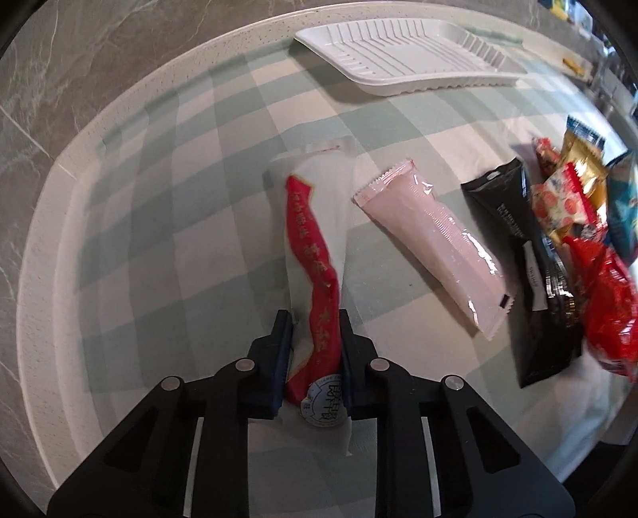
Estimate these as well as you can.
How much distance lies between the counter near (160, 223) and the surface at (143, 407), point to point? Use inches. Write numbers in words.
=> Five inches
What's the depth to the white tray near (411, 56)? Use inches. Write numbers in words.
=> Eight inches
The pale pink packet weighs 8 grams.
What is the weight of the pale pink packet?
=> The pale pink packet weighs 8 grams.
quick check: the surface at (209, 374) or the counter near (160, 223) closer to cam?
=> The surface at (209, 374)
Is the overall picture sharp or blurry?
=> Sharp
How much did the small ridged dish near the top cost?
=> Can't tell from the photo.
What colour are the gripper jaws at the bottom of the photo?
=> The gripper jaws are black.
